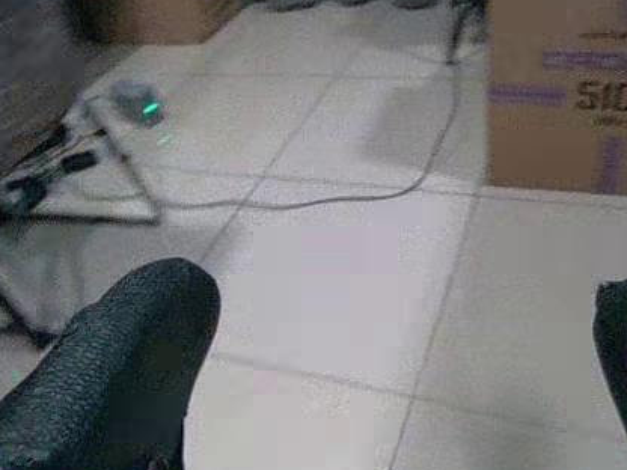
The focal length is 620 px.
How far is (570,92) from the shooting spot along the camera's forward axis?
3.459 feet

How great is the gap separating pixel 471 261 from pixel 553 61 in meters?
0.38

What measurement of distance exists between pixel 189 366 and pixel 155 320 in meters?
0.01

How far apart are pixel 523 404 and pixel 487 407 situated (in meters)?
0.05

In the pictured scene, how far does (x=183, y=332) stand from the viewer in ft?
0.28

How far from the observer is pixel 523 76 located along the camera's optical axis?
1.07m

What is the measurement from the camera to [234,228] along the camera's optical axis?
4.342 ft

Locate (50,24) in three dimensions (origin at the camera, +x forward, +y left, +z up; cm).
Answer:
(102.6, 42.6, 34.1)

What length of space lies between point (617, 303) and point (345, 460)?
0.86 meters

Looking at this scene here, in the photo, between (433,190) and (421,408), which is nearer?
(421,408)

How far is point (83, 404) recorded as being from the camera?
6.5 cm

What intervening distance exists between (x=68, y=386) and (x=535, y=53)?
43.17 inches

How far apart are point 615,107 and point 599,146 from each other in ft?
0.29

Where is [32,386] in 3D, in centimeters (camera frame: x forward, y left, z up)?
(6.9, 3.1, -1.7)

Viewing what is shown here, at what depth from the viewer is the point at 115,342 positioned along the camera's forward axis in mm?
72

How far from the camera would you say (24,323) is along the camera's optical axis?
1140 mm

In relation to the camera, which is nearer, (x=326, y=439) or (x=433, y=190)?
(x=326, y=439)

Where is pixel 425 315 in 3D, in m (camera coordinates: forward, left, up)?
(1.043, -0.193, -0.140)

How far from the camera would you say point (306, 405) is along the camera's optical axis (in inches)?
38.04

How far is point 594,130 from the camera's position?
1084 millimetres
